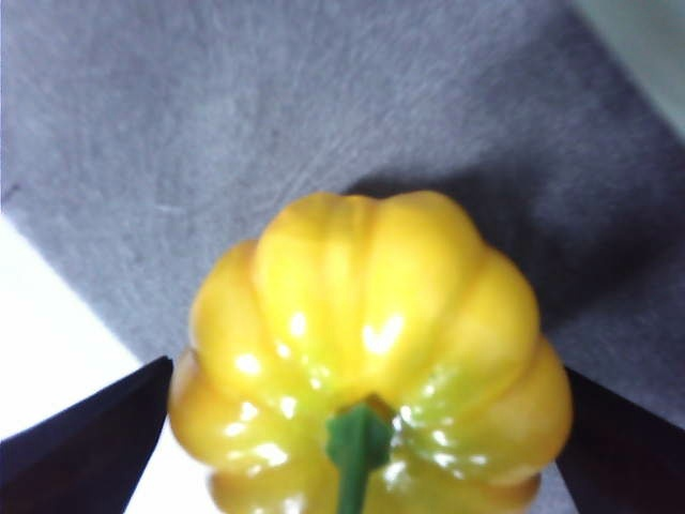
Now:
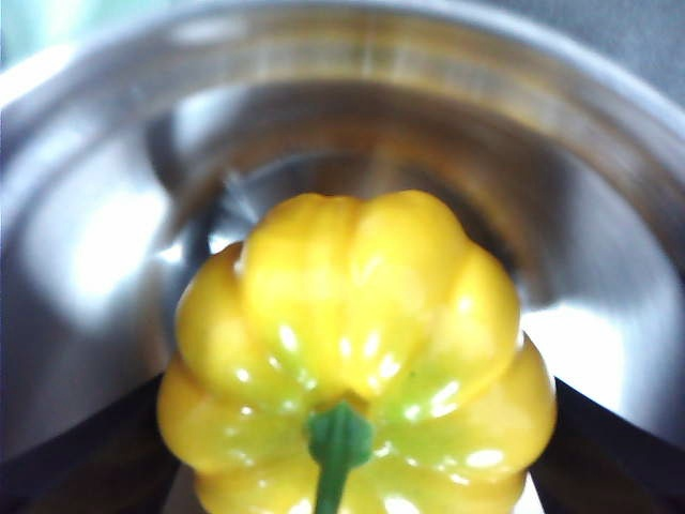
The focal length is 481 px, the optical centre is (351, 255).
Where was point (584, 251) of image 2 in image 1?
out of view
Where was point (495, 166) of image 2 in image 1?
out of view
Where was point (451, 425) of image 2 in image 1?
moved
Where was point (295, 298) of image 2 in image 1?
moved
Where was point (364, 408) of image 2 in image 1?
moved
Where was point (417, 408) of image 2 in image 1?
moved
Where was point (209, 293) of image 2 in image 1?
moved
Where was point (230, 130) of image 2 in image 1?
out of view
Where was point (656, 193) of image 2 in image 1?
out of view
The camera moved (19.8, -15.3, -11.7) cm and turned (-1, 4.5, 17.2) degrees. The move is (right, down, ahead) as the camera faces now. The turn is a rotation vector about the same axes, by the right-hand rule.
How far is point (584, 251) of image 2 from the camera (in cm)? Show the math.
In image 1: out of view, so can't triangulate
Depth ≈ 13.7 cm
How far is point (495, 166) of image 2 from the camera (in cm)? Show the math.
In image 1: out of view, so can't triangulate
Depth ≈ 13.8 cm
